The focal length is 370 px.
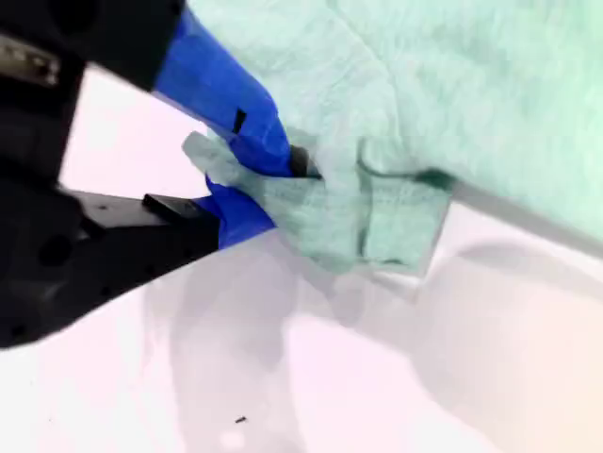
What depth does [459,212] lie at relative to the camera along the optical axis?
0.082 metres

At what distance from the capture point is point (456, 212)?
0.083 meters

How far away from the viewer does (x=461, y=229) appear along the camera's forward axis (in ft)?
0.273

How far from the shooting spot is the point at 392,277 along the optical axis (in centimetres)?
9.2
